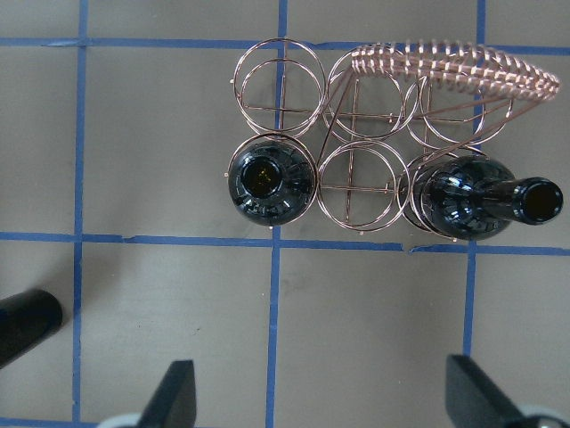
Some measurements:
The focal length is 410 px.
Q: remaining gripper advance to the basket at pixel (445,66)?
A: About 0.024 m
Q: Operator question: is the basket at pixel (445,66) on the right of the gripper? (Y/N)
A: Y
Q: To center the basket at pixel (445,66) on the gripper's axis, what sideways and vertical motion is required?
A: Right 0.055 m, up 0.119 m
